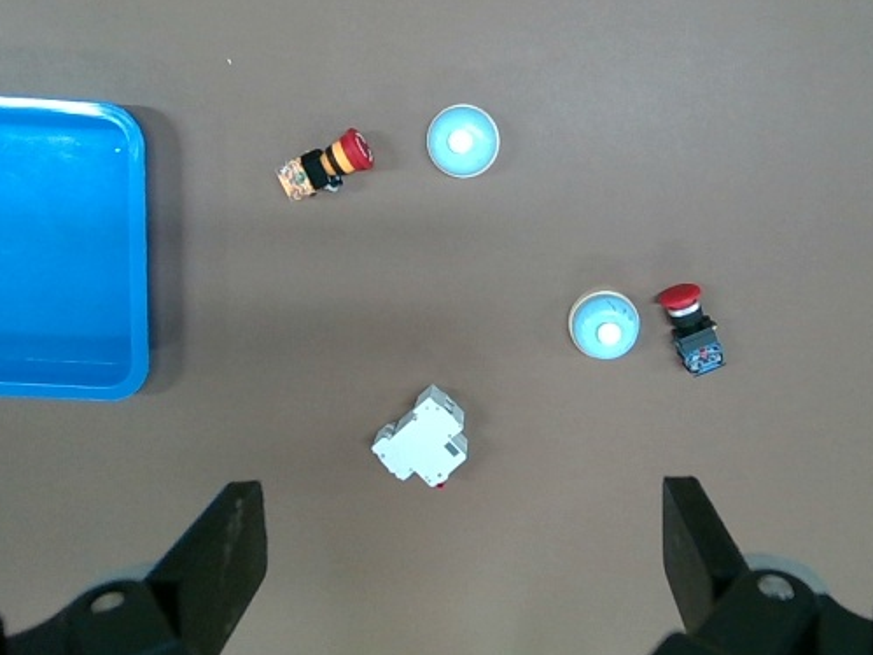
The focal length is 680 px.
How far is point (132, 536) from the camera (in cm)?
65.2
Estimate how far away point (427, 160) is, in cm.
60.7
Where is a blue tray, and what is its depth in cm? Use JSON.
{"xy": [42, 176], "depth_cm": 60.0}
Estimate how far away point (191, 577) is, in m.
0.115
